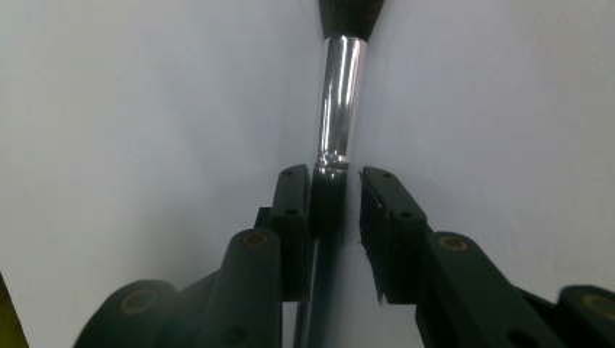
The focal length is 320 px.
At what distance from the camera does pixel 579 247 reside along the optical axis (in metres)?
0.100

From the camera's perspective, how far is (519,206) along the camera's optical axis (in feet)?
0.336

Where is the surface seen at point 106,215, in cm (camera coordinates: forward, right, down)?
(13.2, -8.5, 1.7)

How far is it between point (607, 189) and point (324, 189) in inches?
3.49

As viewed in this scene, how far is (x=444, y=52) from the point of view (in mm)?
104

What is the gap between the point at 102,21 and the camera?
0.127 m

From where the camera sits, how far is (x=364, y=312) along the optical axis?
114 mm

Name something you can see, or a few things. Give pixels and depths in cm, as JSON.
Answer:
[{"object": "brush", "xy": [341, 93], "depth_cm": 10.1}]

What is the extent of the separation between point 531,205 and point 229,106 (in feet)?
0.360

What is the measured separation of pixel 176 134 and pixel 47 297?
0.319ft

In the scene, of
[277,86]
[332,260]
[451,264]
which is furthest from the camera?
[277,86]

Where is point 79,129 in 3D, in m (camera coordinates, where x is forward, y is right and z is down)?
(0.132, -0.096, -0.019)

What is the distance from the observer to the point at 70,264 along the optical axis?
13.6 cm

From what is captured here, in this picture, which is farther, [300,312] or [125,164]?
[125,164]

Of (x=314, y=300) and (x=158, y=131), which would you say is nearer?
(x=314, y=300)

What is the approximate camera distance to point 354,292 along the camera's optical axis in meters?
0.114

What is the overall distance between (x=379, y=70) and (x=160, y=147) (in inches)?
3.51

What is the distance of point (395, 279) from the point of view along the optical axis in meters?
0.075
